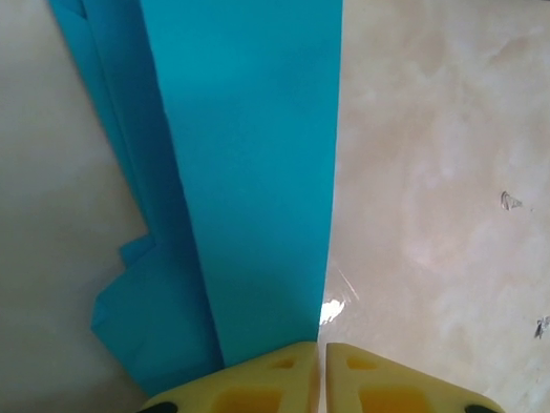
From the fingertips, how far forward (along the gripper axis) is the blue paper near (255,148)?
0.3 inches
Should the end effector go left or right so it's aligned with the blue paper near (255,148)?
Left
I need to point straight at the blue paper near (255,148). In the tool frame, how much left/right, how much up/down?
0.5 inches left, 1.9 inches up
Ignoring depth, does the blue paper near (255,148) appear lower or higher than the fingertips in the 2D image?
Higher
